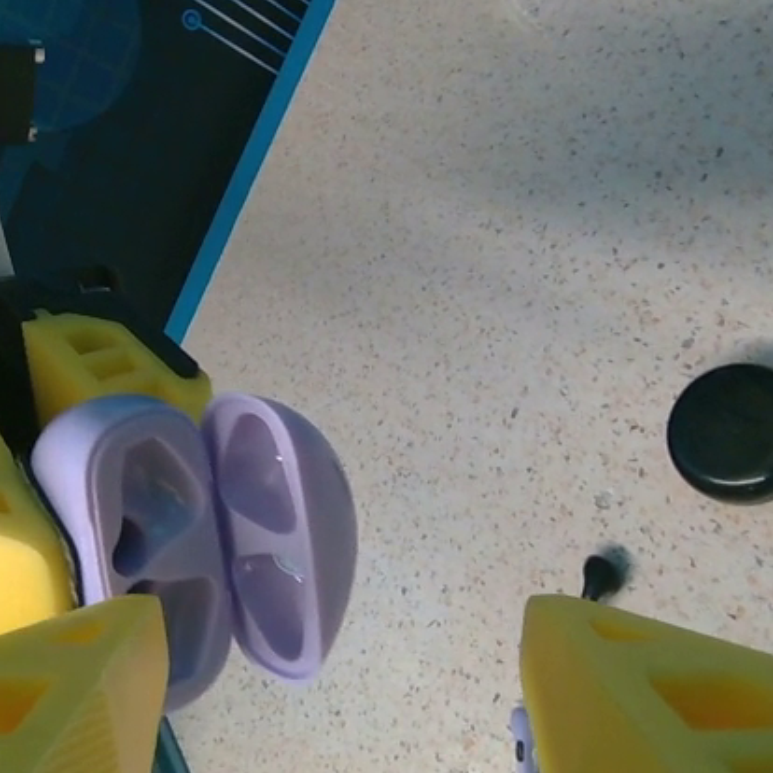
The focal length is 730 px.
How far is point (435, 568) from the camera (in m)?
0.354
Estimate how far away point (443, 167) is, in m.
0.451
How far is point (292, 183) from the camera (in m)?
0.606
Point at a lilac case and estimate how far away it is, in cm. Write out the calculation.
Location: (226, 520)
Edges: (79, 568), (351, 504)
Size in pixels = √((351 − 79)² + (568 − 504)²) = 279 px
Physical size ≈ 4.0 cm
Distance from the camera = focal length × physical size / size in pixels = 730 × 4.0 / 279 = 10.5 cm
